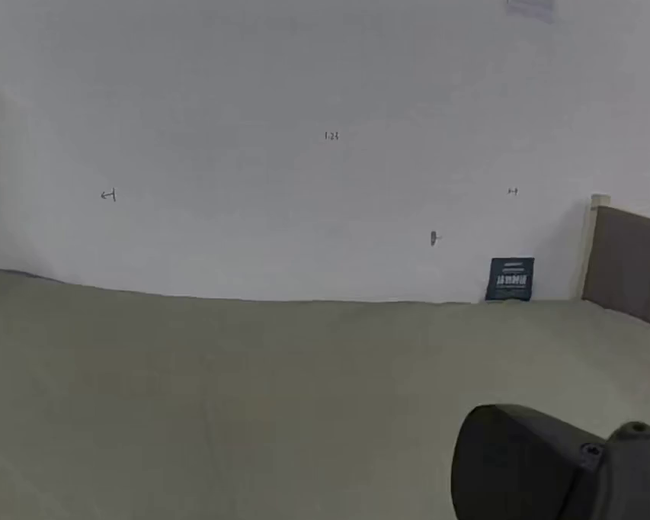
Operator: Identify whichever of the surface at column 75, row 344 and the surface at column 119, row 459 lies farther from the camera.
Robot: the surface at column 75, row 344
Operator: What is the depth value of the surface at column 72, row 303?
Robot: around 0.978 m
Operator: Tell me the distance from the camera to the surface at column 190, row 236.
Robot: around 1.190 m
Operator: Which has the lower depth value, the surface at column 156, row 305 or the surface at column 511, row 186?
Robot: the surface at column 156, row 305
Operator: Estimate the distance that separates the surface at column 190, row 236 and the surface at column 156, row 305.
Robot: around 0.234 m
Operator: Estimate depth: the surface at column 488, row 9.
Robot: around 1.156 m
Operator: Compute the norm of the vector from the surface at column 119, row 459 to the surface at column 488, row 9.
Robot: around 1.460 m
